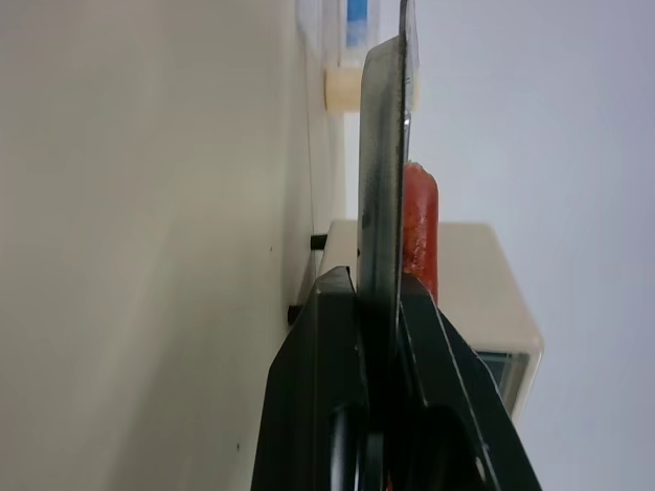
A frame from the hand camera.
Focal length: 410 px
viewer distance to the point at 441,322: 6.8 cm
the point at 300,318 depth estimate: 7.3 cm
the point at 389,470 z-depth: 6.3 cm
depth reading for the point at 315,304: 7.3 cm
the point at 461,343 z distance from camera: 6.8 cm
sensor-to-point at 318,299 distance: 7.4 cm
range to the point at 414,302: 7.3 cm
